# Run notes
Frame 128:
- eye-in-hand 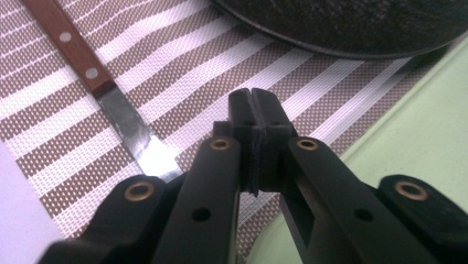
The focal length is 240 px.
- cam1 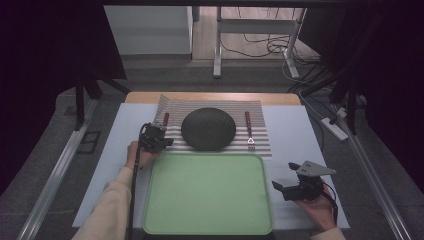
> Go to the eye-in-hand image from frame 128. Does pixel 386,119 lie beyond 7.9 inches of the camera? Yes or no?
No.
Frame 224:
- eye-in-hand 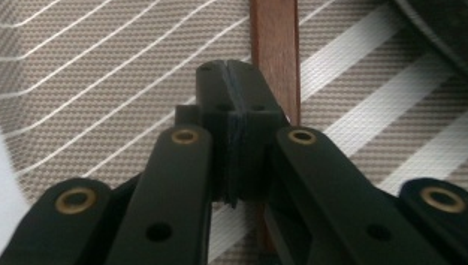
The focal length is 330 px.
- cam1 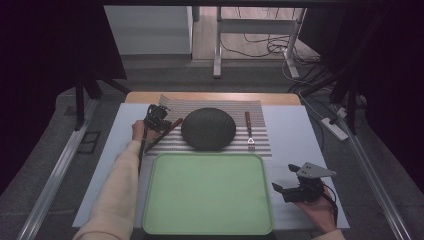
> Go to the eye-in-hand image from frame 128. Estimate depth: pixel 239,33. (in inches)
About 5.7 inches.
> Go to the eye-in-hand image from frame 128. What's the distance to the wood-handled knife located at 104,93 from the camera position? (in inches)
About 4.9 inches.
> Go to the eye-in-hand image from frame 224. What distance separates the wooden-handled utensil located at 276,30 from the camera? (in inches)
About 3.9 inches.
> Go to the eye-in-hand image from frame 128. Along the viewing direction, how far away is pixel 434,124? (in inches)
About 5.2 inches.
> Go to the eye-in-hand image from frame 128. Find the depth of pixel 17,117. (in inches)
About 4.7 inches.
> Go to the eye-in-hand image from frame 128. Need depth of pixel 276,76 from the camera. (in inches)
About 5.4 inches.
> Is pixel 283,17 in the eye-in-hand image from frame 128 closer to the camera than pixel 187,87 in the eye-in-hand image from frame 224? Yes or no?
No.
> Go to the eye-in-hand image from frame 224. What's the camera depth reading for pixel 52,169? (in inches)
About 4.1 inches.
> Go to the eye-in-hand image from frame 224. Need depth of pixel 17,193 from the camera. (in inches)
About 4.0 inches.
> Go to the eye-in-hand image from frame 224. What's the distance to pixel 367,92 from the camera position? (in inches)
About 4.4 inches.
